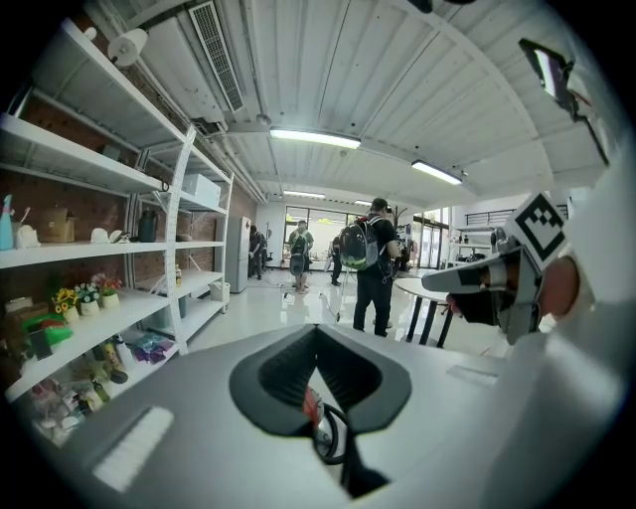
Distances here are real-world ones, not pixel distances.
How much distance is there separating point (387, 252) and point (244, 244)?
8.141 feet

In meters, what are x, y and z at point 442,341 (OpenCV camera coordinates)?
(1.441, 0.969, 1.317)

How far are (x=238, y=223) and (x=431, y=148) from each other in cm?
350.2

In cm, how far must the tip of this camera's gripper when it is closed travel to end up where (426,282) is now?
14.9

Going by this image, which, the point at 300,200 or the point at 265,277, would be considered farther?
the point at 300,200

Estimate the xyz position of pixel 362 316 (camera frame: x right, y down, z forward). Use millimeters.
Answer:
(471, 630, 1523)

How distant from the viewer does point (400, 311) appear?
240.9 cm

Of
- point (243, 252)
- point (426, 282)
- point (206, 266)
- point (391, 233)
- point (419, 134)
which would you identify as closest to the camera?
point (426, 282)

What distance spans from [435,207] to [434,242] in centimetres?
125.7

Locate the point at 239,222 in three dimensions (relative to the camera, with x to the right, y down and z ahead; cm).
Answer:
(-138.3, -63.6, 244.9)

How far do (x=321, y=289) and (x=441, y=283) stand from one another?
3.433 m

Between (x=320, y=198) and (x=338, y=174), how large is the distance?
1.251m

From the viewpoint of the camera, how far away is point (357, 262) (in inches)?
48.58

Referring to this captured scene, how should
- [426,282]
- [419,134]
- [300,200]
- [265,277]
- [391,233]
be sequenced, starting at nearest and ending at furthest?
[426,282], [391,233], [419,134], [265,277], [300,200]

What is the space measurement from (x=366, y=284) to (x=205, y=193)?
1.854m

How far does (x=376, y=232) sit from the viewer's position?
4.112 feet

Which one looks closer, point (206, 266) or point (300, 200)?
point (206, 266)

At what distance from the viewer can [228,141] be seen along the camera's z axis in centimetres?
206.8

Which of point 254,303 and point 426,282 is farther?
point 254,303

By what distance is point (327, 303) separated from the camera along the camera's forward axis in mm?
2672

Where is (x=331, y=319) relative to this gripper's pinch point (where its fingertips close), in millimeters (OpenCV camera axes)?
(181, 839, 1973)

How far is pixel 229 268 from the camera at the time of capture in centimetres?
248.4

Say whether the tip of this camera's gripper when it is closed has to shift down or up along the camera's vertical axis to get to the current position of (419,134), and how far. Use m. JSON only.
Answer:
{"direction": "up", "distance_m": 1.845}

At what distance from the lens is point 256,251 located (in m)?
3.700

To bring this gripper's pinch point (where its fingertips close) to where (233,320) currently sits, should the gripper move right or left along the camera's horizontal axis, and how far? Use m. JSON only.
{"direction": "left", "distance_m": 1.101}

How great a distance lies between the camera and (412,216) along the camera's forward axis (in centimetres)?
451.6

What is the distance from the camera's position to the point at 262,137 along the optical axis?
6.775ft
